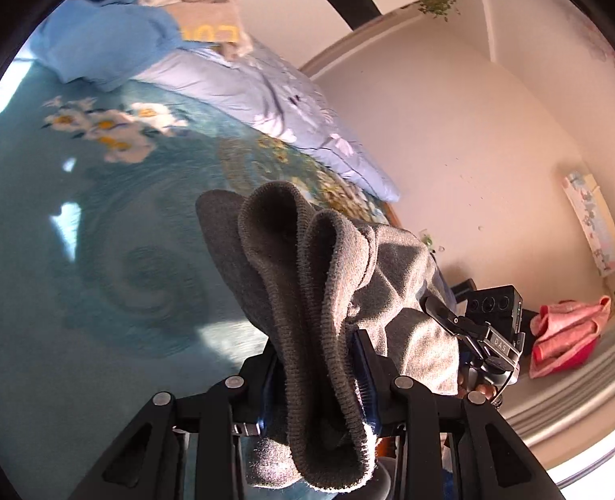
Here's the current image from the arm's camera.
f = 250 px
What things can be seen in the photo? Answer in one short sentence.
Black gripper jaws hold folded grey fabric near a teal floral blanket, a pale flowered pillow or cover, a blue cloth, and a pinkish-red cloth by the wall.

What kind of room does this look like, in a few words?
A bedroom, with a bed

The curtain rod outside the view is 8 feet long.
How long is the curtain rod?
8 feet

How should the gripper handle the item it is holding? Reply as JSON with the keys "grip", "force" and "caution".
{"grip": "pinch the gathered folds between both jaws", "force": "gentle but firm enough to stop slipping", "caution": "avoid snagging or stretching the fabric"}

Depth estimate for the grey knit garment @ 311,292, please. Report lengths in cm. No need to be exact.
10 centimetres

